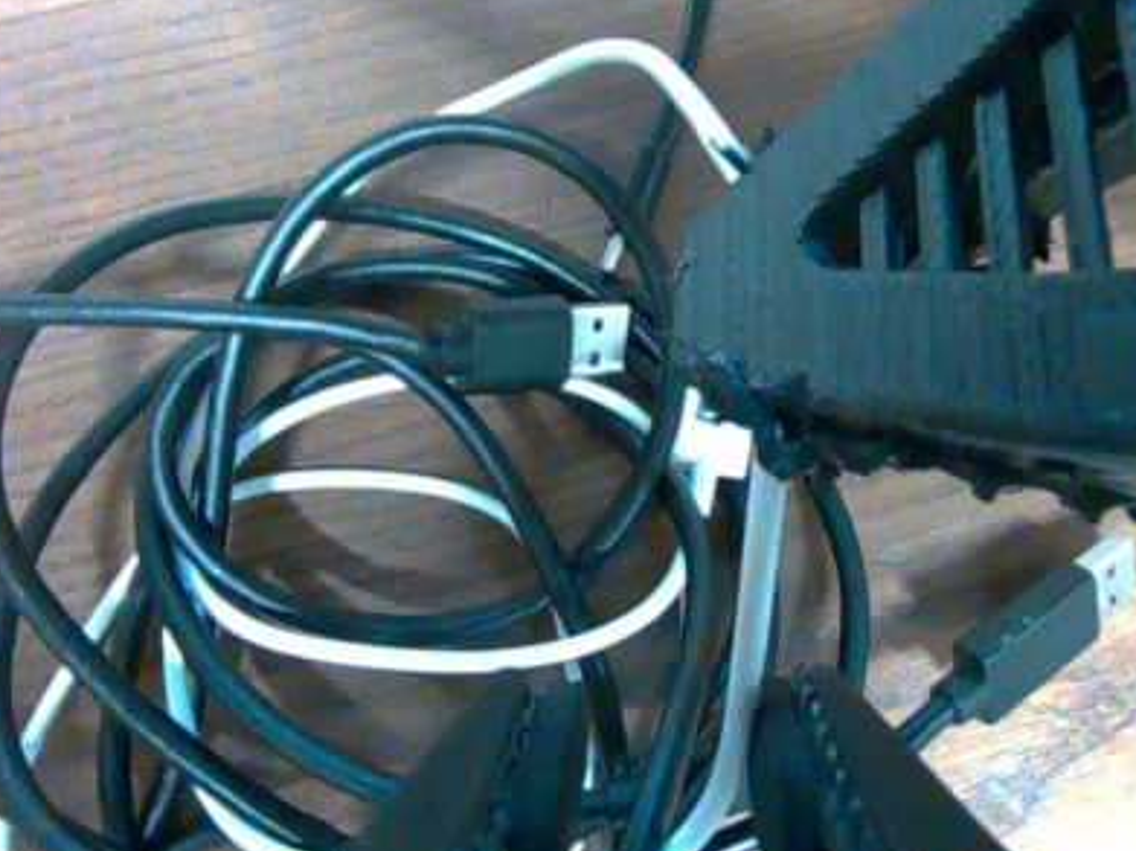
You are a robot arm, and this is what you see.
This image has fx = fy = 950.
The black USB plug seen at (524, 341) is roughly 1.4 centimetres across.
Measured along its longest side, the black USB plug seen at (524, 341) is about 3.1 centimetres.
